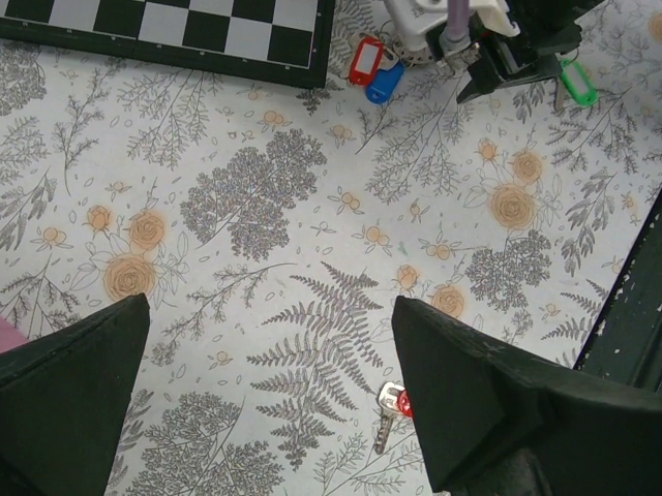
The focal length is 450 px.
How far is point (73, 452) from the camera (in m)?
0.098
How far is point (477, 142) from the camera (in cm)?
39.3
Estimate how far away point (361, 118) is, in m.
0.387
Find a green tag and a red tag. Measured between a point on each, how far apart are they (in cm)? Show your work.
Green tag: at (574, 78), depth ≈ 41.2 cm
Red tag: at (370, 47), depth ≈ 39.7 cm
Offset in the image plane ≈ 19.6 cm
Depth offset = 41.2 - 39.7 = 1.5 cm
Distance = sqrt(offset in the image plane^2 + depth offset^2) = sqrt(19.6^2 + 1.5^2) = 19.7 cm
